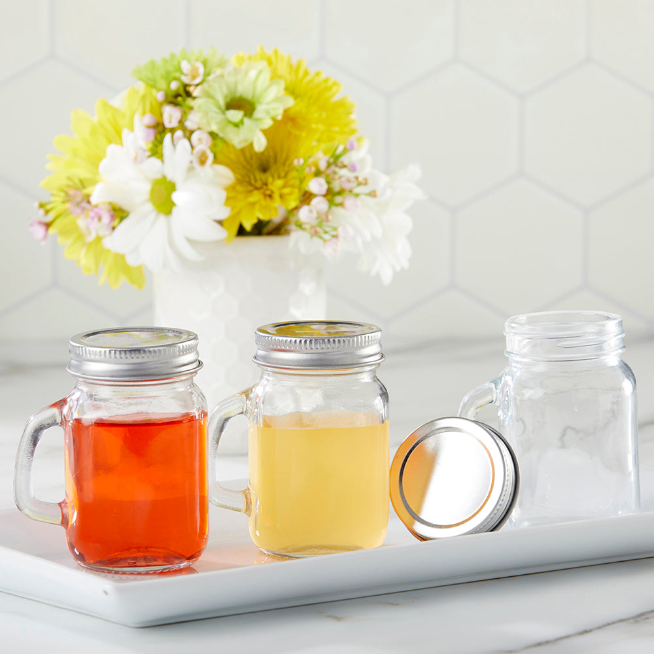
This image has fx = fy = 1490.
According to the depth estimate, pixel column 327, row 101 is 726 mm from the camera.
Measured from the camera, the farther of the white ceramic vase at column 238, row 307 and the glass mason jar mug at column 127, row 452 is the white ceramic vase.
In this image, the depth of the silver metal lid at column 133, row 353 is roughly 535 mm.
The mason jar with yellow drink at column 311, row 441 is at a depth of 549 mm.
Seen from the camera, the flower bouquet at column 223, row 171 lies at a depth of 683 mm.
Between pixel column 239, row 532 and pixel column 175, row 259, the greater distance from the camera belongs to pixel column 175, row 259.
